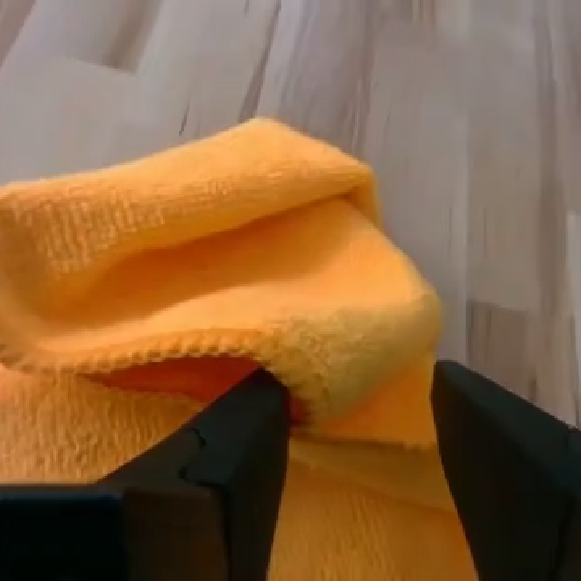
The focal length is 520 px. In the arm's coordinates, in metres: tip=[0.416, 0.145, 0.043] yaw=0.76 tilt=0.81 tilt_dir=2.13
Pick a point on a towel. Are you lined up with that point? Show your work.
Towel: at (192, 265)
Going straight down, the gripper lands at: (371, 385)
Offset right in the image: about -0.039 m
Offset up in the image: about 0.029 m
Image right, in the arm's axes = (cos(yaw), sin(yaw)) = (cos(0.76), sin(0.76)) = (0.725, 0.689)
Image up, in the arm's axes = (-sin(yaw), cos(yaw)) = (-0.689, 0.725)
Move = offset right * image right + offset up * image up = -0.039 * (0.725, 0.689) + 0.029 * (-0.689, 0.725) = (-0.048, -0.006) m
Goal = tip + move = (0.416, 0.145) + (-0.048, -0.006) = (0.368, 0.139) m
Length of the move = sqrt((-0.048)^2 + (-0.006)^2) = 0.048 m
Lined up (within 0.02 m)? 0.048 >= 0.02, so no
